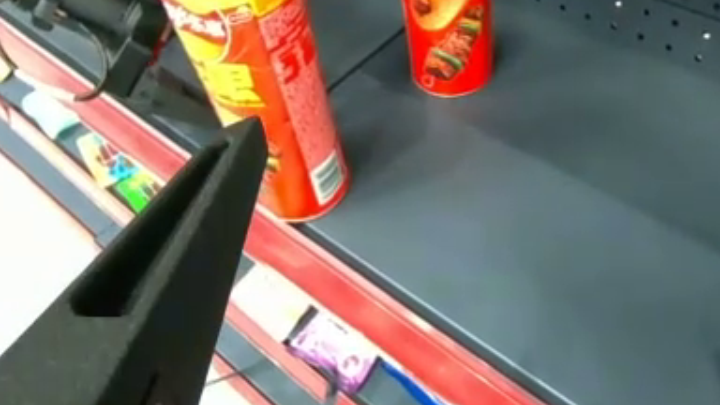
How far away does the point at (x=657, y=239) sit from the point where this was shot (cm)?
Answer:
36.8 cm
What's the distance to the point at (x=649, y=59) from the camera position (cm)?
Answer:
46.9 cm
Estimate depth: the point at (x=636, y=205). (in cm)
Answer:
38.6 cm
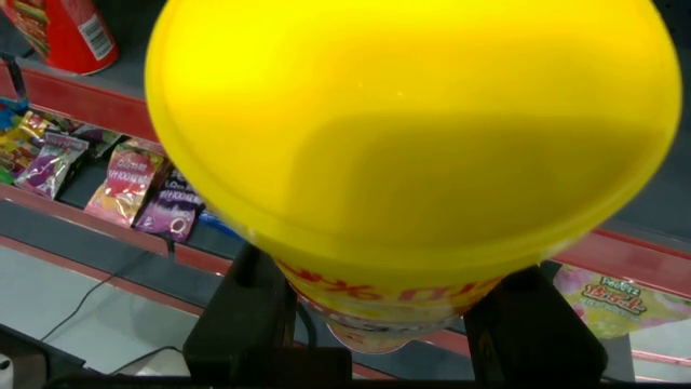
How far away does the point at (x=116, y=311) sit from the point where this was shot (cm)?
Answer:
108.6 cm
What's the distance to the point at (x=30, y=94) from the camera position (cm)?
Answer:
36.2 cm
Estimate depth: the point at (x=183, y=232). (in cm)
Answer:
69.6 cm
